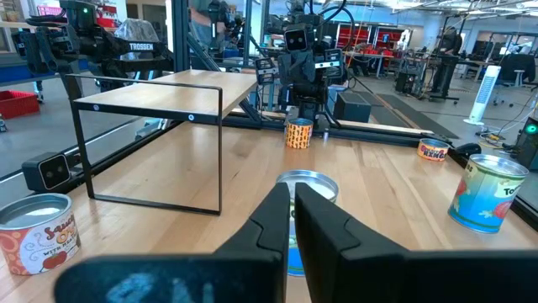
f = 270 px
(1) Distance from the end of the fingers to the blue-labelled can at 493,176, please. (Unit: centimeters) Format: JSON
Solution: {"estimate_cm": 39.4}
